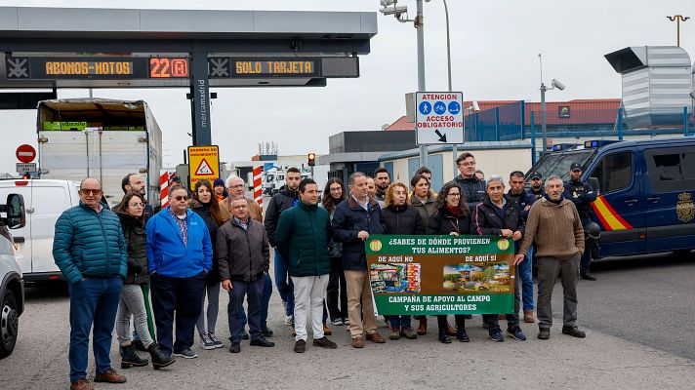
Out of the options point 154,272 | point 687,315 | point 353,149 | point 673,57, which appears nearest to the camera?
point 154,272

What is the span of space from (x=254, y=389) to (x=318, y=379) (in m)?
0.61

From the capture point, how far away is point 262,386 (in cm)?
652

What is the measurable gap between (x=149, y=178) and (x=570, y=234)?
483 inches

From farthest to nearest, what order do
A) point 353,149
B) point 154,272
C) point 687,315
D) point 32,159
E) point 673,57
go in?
point 353,149
point 673,57
point 32,159
point 687,315
point 154,272

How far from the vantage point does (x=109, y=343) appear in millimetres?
6930

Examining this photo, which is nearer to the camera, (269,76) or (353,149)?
(269,76)

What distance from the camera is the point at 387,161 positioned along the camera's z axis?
32.5 m

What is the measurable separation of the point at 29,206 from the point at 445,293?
23.0 ft

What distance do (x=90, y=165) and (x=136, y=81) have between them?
2.94 m

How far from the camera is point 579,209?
12312mm

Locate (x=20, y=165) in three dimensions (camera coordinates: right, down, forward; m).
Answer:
(-11.21, -1.02, 25.67)

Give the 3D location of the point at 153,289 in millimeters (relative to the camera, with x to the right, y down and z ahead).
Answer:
(-1934, 940, 7484)

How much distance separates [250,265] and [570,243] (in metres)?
3.52

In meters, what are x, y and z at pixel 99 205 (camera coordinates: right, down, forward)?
(-2.22, 0.09, 6.69)

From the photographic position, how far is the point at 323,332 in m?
8.25

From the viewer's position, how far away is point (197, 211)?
834 centimetres

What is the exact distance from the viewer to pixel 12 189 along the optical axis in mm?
11742

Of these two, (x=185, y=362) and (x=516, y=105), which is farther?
(x=516, y=105)

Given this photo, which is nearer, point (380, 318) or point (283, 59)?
point (380, 318)

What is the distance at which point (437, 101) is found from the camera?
12734 millimetres

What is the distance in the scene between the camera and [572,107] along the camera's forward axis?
35.0 meters

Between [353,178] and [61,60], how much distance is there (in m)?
11.2
